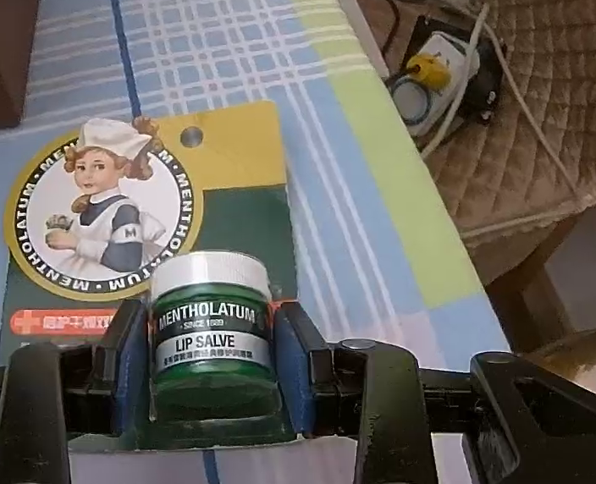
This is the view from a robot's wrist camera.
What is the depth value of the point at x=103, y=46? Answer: About 24.0 centimetres.
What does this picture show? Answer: A black gripper is positioned around a small green jar with a white lid, which is in front of its cardboard packaging on a checked tablecloth.
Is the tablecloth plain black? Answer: No, it's multicolored
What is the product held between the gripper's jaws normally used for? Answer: Moisturizing dry lips
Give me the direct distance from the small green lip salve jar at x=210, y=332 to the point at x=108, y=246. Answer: About 6.3 centimetres.
